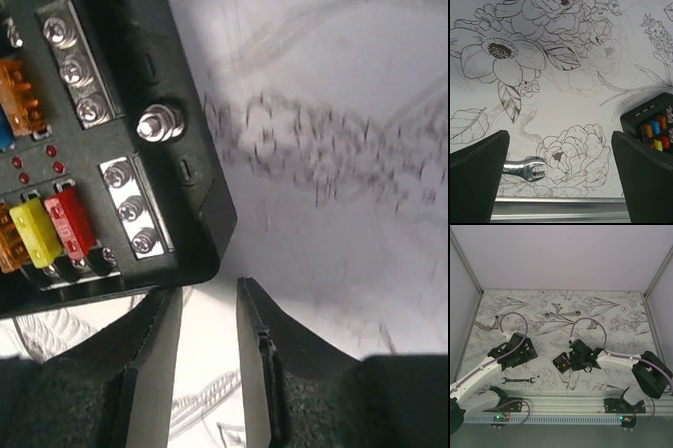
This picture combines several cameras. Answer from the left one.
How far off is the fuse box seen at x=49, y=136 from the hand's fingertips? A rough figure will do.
Approximately 3in.
